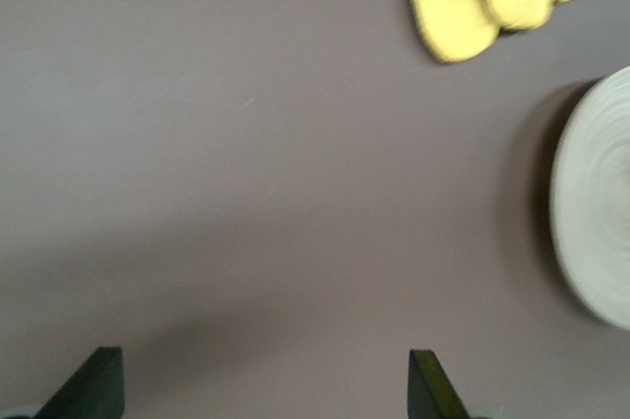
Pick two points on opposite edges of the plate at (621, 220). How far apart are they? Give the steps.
True size ≈ 28.9 cm
Opposite edges: (621, 70), (621, 327)
Size in the image = 327 - 70 = 257 px
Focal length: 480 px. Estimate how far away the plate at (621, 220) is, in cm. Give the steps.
Distance from the camera = focal length * true size / size in the image = 480 * 28.9 / 257 = 54.0 cm
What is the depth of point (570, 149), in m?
0.505
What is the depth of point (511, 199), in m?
0.501
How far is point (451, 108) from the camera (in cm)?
46.8
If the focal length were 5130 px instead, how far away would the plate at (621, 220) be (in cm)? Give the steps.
Distance from the camera = focal length * true size / size in the image = 5130 * 28.9 / 257 = 576.9 cm
